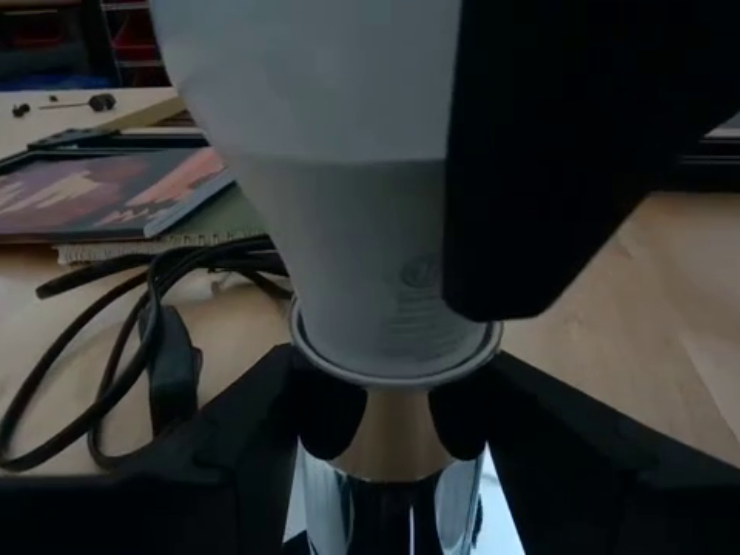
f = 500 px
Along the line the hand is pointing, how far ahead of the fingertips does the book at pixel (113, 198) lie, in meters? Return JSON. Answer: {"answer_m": 0.224}
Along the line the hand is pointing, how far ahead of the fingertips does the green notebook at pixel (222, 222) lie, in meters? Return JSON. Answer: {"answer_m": 0.186}
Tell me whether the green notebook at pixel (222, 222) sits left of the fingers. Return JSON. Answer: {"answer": true}
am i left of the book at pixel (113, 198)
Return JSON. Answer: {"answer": false}
